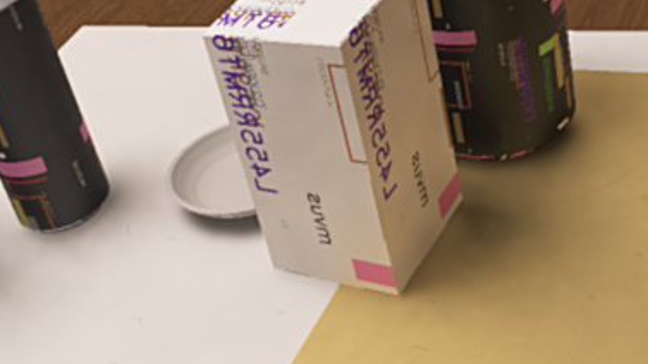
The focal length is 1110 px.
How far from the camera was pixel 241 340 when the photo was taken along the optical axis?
47.9 centimetres

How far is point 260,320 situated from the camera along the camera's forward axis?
48.7cm

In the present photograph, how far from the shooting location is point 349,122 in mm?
430

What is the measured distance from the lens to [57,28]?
2802mm

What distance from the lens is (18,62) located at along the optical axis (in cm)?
51.2

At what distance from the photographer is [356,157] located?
1.445 feet

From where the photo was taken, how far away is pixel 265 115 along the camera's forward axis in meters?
0.45

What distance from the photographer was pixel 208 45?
44.1 cm

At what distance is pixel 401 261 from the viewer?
0.48 m
